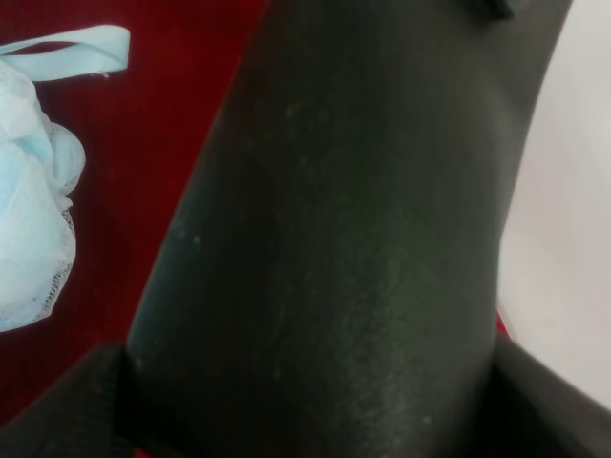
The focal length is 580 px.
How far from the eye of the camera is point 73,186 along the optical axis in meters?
0.24

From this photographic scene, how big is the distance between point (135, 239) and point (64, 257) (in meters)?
0.10

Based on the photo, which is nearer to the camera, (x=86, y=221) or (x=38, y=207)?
(x=38, y=207)

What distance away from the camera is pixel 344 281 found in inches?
3.47

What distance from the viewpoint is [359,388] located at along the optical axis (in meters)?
0.09

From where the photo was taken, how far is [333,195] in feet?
0.30

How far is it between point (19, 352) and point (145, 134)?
5.12 inches

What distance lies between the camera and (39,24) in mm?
307

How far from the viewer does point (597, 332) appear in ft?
1.20

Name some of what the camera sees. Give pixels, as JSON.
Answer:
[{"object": "blue mesh pouf", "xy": [29, 219]}]

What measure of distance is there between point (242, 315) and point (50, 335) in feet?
0.73

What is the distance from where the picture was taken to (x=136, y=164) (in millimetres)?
322

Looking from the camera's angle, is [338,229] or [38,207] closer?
[338,229]

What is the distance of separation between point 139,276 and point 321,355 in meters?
0.24

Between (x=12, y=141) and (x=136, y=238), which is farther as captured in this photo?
(x=136, y=238)

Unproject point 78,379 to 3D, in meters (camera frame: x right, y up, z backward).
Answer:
(-0.039, -0.023, -0.098)

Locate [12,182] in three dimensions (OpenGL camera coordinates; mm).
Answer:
(-101, 20, -201)

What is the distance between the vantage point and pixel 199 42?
34.3 cm
